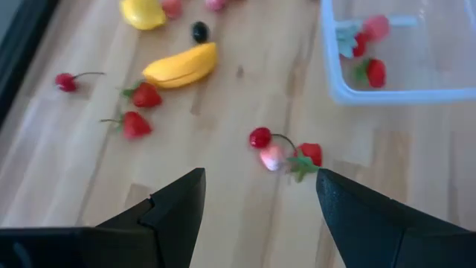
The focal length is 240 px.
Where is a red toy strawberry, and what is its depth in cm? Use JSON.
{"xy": [146, 97], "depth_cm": 27.9}
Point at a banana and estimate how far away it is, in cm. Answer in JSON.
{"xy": [175, 71], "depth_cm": 27.8}
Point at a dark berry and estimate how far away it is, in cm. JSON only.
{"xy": [198, 27], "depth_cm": 30.1}
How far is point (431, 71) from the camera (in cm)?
29.6
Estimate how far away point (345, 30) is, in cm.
30.3
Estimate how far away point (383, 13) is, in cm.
31.7
